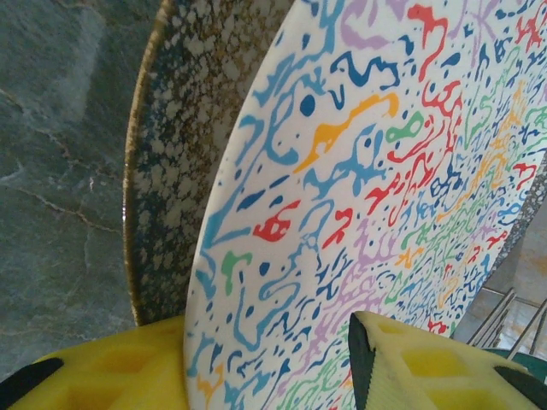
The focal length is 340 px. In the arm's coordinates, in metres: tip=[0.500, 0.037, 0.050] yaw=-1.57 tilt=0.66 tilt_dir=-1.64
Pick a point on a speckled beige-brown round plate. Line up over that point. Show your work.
Speckled beige-brown round plate: pixel (185, 127)
Spot straight below the gripper: (267, 324)
Error right in the image ≈ -0.010 m
Error up in the image ≈ 0.056 m
Image right, in the arm's axes = (cos(yaw), sin(yaw)) = (cos(-1.57), sin(-1.57)) = (0.001, -1.000)
Image up, in the arm's axes = (-sin(yaw), cos(yaw)) = (1.000, 0.001)
Move = error right * image right + error up * image up = -0.010 * (0.001, -1.000) + 0.056 * (1.000, 0.001) = (0.056, 0.010) m
Goal = tip + move = (0.500, 0.037) + (0.056, 0.010) = (0.556, 0.047) m
Length of the move = sqrt(0.056^2 + 0.010^2) = 0.057 m
Lined up already (within 0.02 m)? 0.057 >= 0.02, so no
